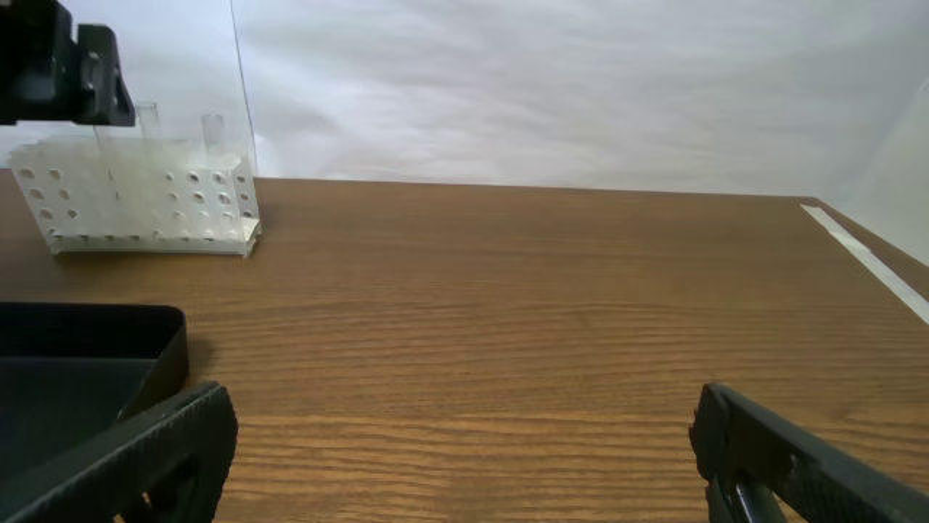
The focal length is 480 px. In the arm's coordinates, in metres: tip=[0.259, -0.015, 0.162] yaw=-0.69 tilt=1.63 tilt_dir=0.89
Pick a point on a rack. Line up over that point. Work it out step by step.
Rack: at (138, 205)
Going straight down, the gripper lands: below the picture
Error right in the picture ≈ -0.310 m
Error up in the picture ≈ 0.302 m
Picture right, in the arm's axes = (cos(yaw), sin(yaw)) = (cos(-0.69), sin(-0.69)) = (0.771, -0.637)
Picture up, in the arm's axes = (-sin(yaw), cos(yaw)) = (0.637, 0.771)
Move = error right × picture right + error up × picture up = -0.310 × (0.771, -0.637) + 0.302 × (0.637, 0.771) = (-0.047, 0.430) m
Target = tip + move = (0.259, -0.015) + (-0.047, 0.430) = (0.212, 0.415) m
Distance to move = √((-0.047)² + 0.430²) = 0.433 m
Lined up to begin with (within 0.02 m)? 0.433 ≥ 0.02, so no
